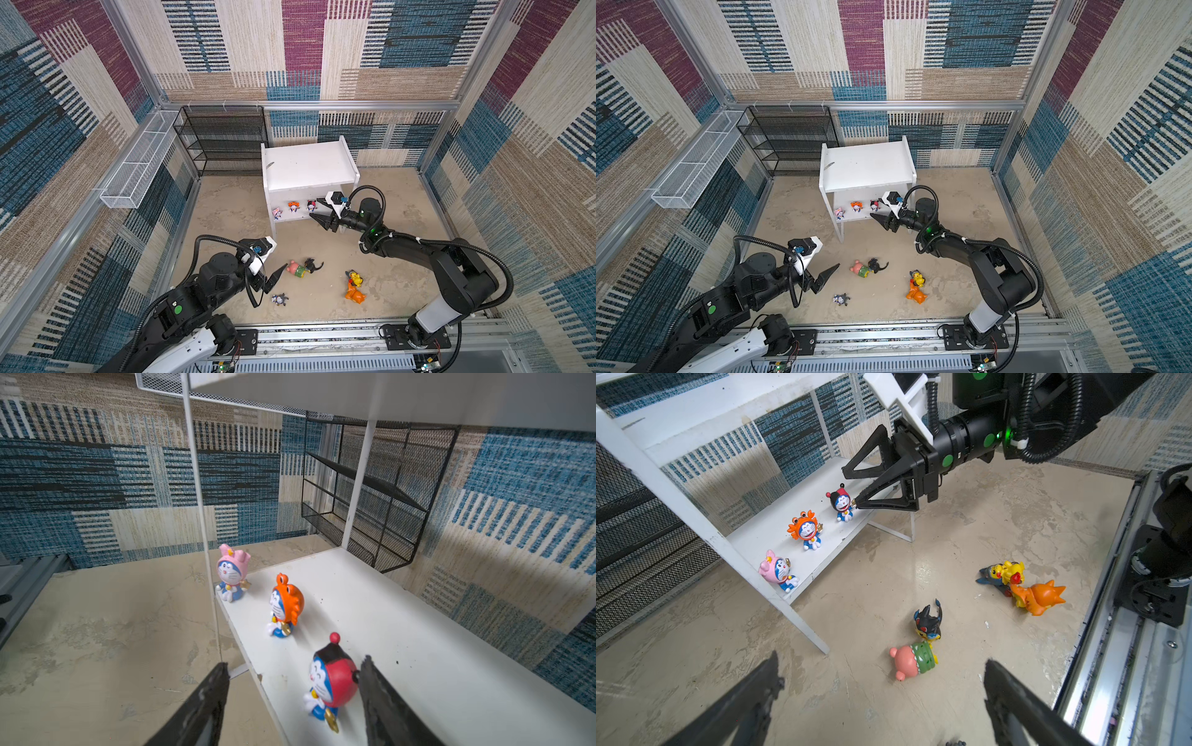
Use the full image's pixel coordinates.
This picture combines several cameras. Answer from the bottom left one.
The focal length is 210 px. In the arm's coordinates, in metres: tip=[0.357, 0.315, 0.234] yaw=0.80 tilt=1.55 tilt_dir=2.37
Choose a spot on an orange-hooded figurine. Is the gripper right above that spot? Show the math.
Orange-hooded figurine: at (287, 602)
Spot straight below the gripper: (281, 743)
Offset right in the image ~ -0.002 m
Offset up in the image ~ 0.067 m
Image right, in the arm's axes = (cos(yaw), sin(yaw)) = (cos(0.80), sin(0.80)) = (0.697, 0.717)
Image up, in the arm's axes = (-sin(yaw), cos(yaw)) = (-0.717, 0.697)
Move = offset right * image right + offset up * image up = -0.002 * (0.697, 0.717) + 0.067 * (-0.717, 0.697) = (-0.049, 0.045) m
New position = tip + move = (0.357, 0.315) + (-0.049, 0.045) = (0.308, 0.360) m
Length of the move = sqrt((-0.049)**2 + 0.045**2) = 0.067 m
Lined up (within 0.02 m)? 0.067 >= 0.02, so no
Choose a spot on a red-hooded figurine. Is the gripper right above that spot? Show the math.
Red-hooded figurine: at (334, 683)
Spot straight below the gripper: (281, 743)
Offset right in the image ~ 0.024 m
Offset up in the image ~ 0.010 m
Image right, in the arm's axes = (cos(yaw), sin(yaw)) = (cos(0.80), sin(0.80)) = (0.697, 0.717)
Image up, in the arm's axes = (-sin(yaw), cos(yaw)) = (-0.717, 0.697)
Move = offset right * image right + offset up * image up = 0.024 * (0.697, 0.717) + 0.010 * (-0.717, 0.697) = (0.010, 0.024) m
New position = tip + move = (0.357, 0.315) + (0.010, 0.024) = (0.367, 0.339) m
Length of the move = sqrt(0.010**2 + 0.024**2) = 0.026 m
Lined up (within 0.02 m)? 0.026 >= 0.02, so no
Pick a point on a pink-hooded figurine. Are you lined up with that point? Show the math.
Pink-hooded figurine: at (230, 569)
Spot straight below the gripper: (281, 743)
Offset right in the image ~ -0.056 m
Offset up in the image ~ 0.108 m
Image right, in the arm's axes = (cos(yaw), sin(yaw)) = (cos(0.80), sin(0.80)) = (0.697, 0.717)
Image up, in the arm's axes = (-sin(yaw), cos(yaw)) = (-0.717, 0.697)
Move = offset right * image right + offset up * image up = -0.056 * (0.697, 0.717) + 0.108 * (-0.717, 0.697) = (-0.116, 0.035) m
New position = tip + move = (0.357, 0.315) + (-0.116, 0.035) = (0.241, 0.350) m
Length of the move = sqrt((-0.116)**2 + 0.035**2) = 0.121 m
Lined up (within 0.02 m)? 0.121 >= 0.02, so no
